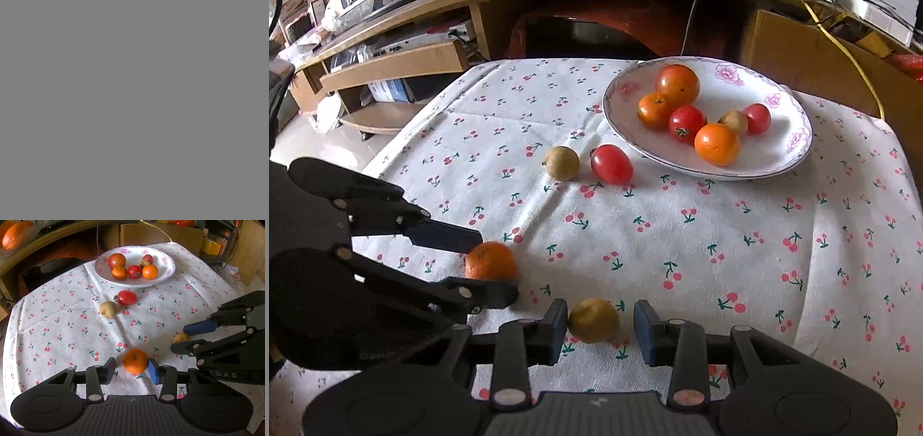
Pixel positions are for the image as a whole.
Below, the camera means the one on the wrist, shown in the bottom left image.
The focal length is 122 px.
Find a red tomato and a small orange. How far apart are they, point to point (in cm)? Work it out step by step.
Red tomato: at (126, 297), depth ~ 20.6 cm
Small orange: at (135, 360), depth ~ 14.4 cm
Gap in the image plane ~ 9.4 cm
Depth gap = 20.6 - 14.4 = 6.2 cm
Total distance = sqrt(gap in the image plane**2 + depth gap**2) = sqrt(9.4**2 + 6.2**2) = 11.3 cm
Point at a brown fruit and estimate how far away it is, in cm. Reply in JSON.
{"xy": [108, 308], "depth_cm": 19.3}
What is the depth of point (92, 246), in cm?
41.5
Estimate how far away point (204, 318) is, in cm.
20.7
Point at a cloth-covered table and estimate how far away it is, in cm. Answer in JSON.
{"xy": [49, 319], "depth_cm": 21.1}
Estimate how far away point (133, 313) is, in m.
0.21
